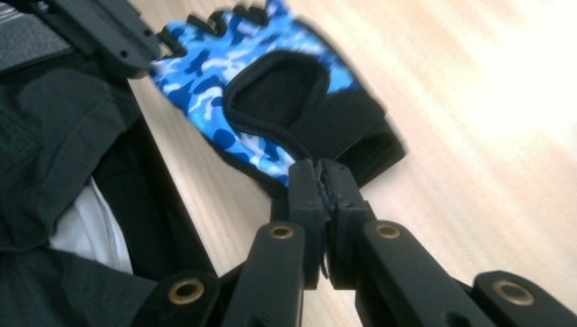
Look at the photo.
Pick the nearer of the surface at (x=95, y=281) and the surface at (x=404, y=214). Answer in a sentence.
Depth-wise, of the surface at (x=95, y=281) and the surface at (x=404, y=214), the nearer is the surface at (x=404, y=214).

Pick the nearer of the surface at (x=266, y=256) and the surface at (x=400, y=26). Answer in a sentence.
Depth-wise, of the surface at (x=266, y=256) and the surface at (x=400, y=26), the nearer is the surface at (x=266, y=256).

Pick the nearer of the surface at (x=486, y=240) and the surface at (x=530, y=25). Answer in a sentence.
Depth-wise, of the surface at (x=486, y=240) and the surface at (x=530, y=25), the nearer is the surface at (x=486, y=240).

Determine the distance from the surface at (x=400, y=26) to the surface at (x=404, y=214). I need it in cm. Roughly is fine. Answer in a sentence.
A string stretched from the surface at (x=400, y=26) to the surface at (x=404, y=214) would measure 12 centimeters.

